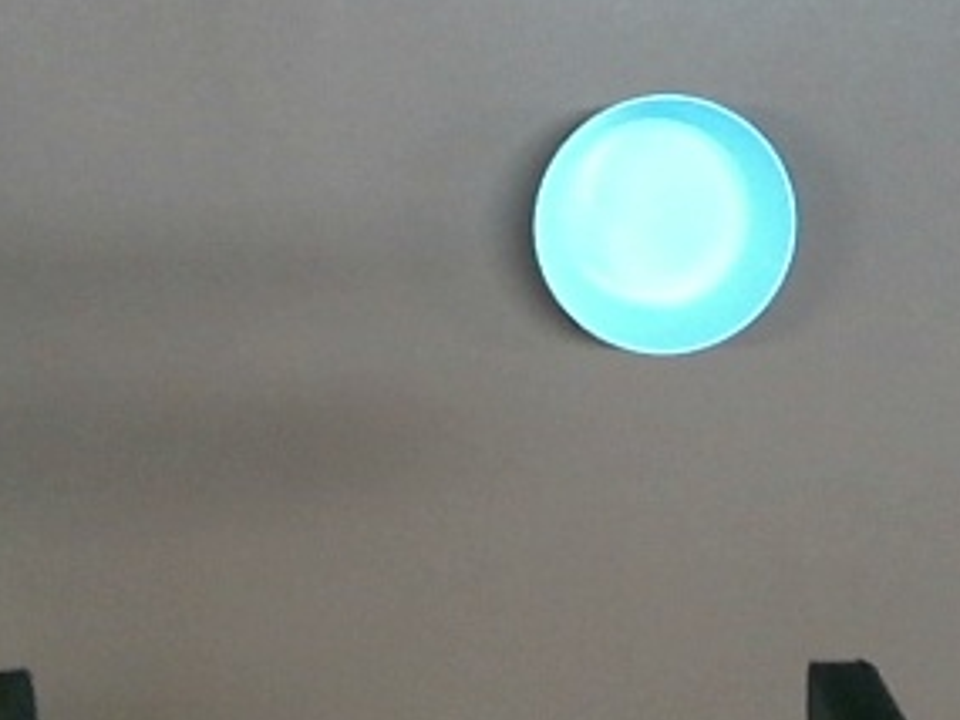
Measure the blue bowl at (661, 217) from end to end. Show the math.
Physical size: about 12.2 cm
Edges: (551, 282), (783, 166)
Size in pixels = sqrt((783 - 551)^2 + (282 - 166)^2) = 259 px
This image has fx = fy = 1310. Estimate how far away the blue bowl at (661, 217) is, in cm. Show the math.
Depth = focal length * physical size / size in pixels = 1310 * 12.2 / 259 = 61.7 cm
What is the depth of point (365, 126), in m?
0.635
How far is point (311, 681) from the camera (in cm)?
67.2
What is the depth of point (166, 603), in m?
0.666
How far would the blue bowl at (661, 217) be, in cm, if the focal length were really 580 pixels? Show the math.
Depth = focal length * physical size / size in pixels = 580 * 12.2 / 259 = 27.3 cm
